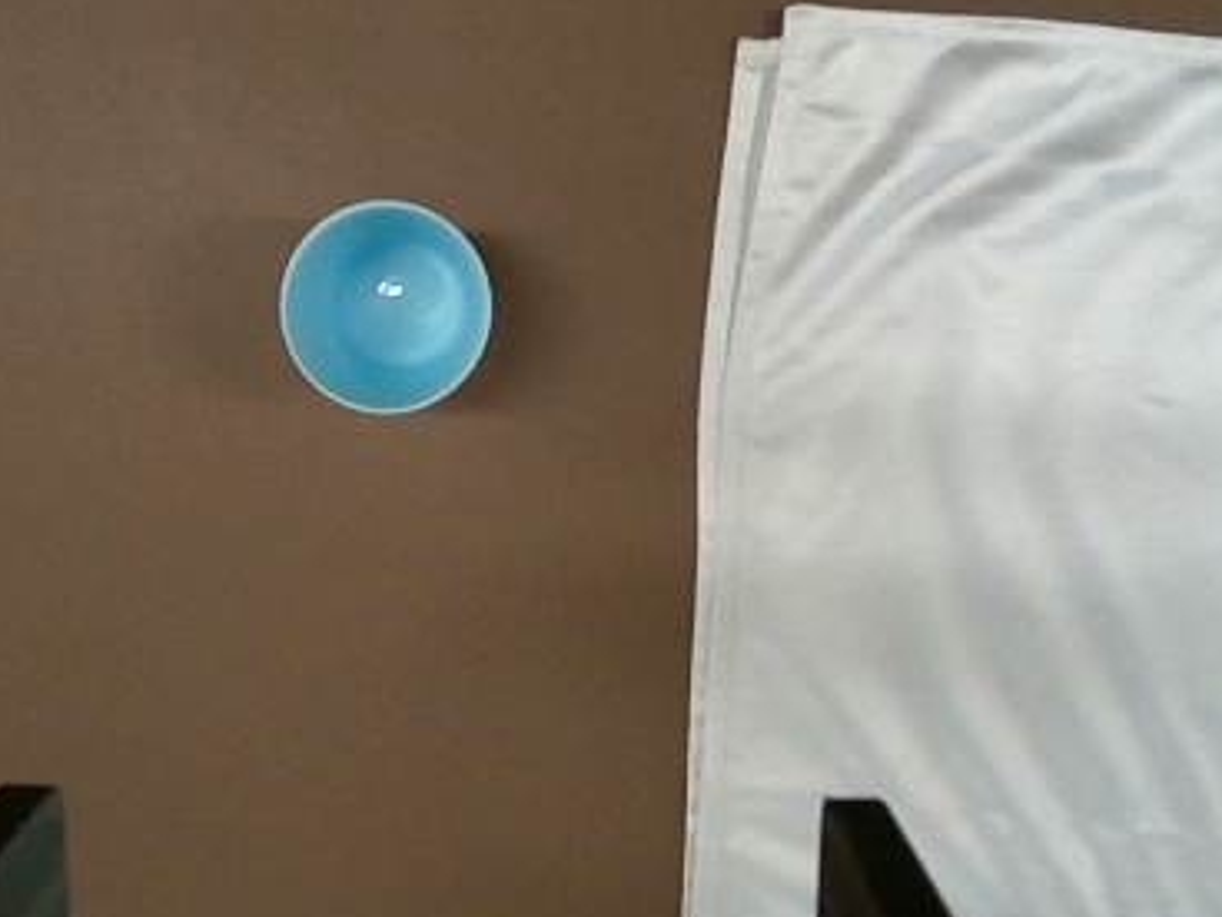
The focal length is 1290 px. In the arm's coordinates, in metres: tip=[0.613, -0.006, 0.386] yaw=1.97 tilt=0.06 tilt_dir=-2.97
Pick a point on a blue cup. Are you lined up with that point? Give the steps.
Blue cup: at (386, 297)
Going straight down, the gripper lands at: (490, 489)
Gap right in the picture ≈ -0.042 m
Gap up in the picture ≈ 0.082 m
Picture right, in the arm's axes = (cos(yaw), sin(yaw)) = (cos(1.97), sin(1.97)) = (-0.389, 0.921)
Picture up, in the arm's axes = (-sin(yaw), cos(yaw)) = (-0.921, -0.389)
Move = gap right * picture right + gap up * picture up = -0.042 * (-0.389, 0.921) + 0.082 * (-0.921, -0.389) = (-0.059, -0.071) m
Goal = tip + move = (0.613, -0.006) + (-0.059, -0.071) = (0.554, -0.077) m
Length of the move = sqrt((-0.059)^2 + (-0.071)^2) = 0.092 m
Lined up (within 0.02 m)? 0.092 >= 0.02, so no
